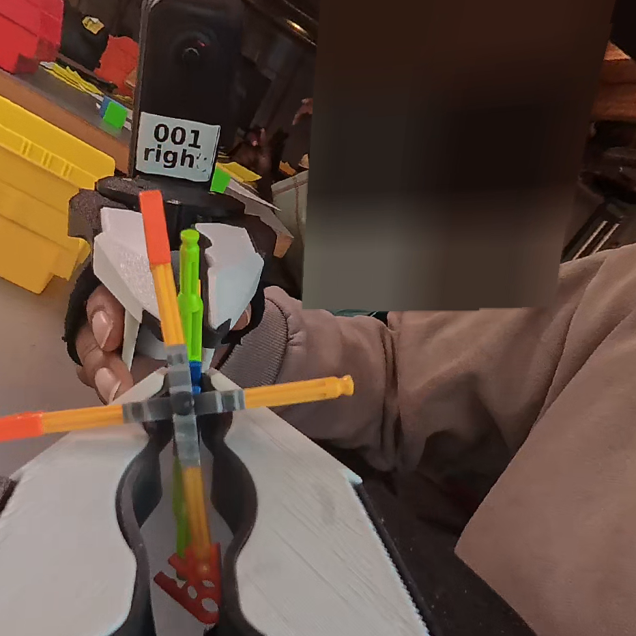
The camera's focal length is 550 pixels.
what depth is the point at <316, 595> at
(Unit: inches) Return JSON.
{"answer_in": 2.8}
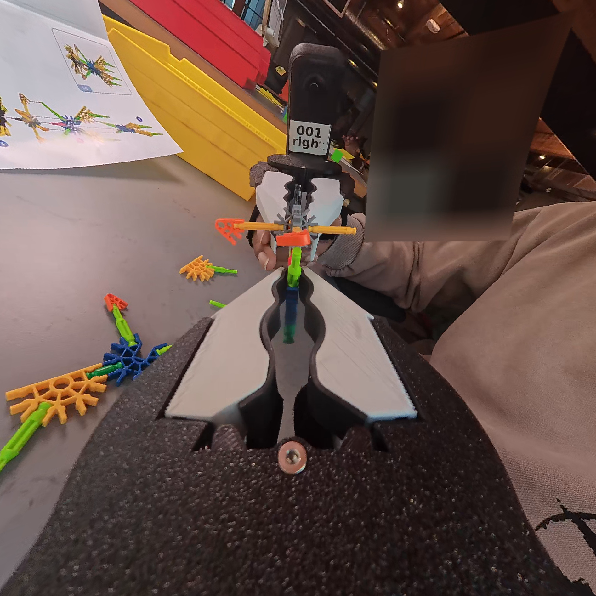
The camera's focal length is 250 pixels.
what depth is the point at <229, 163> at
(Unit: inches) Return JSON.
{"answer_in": 16.2}
